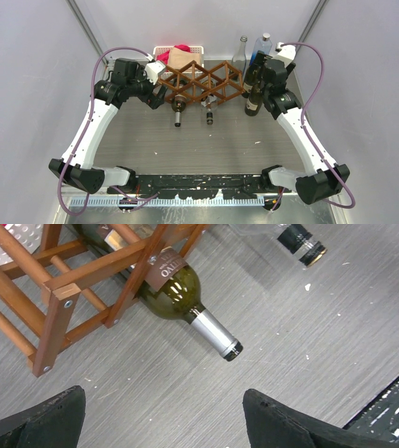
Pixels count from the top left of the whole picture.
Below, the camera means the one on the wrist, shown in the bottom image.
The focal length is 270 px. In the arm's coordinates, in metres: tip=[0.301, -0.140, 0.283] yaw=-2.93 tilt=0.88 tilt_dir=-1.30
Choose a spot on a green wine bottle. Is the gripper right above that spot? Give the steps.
Green wine bottle: at (171, 287)
Spot straight below the gripper: (178, 371)
Gap right in the image: about -0.005 m
Gap up in the image: about 0.102 m
Image right, in the arm's axes = (cos(yaw), sin(yaw)) = (cos(-2.93), sin(-2.93)) = (-0.978, -0.210)
Image up, in the arm's axes = (-sin(yaw), cos(yaw)) = (0.210, -0.978)
Move = gap right * image right + gap up * image up = -0.005 * (-0.978, -0.210) + 0.102 * (0.210, -0.978) = (0.026, -0.099) m
Goal = tip + move = (0.301, -0.140) + (0.026, -0.099) = (0.327, -0.239) m
Distance to move = sqrt(0.026^2 + (-0.099)^2) = 0.102 m
Lined up (within 0.02 m)? 0.102 >= 0.02, so no
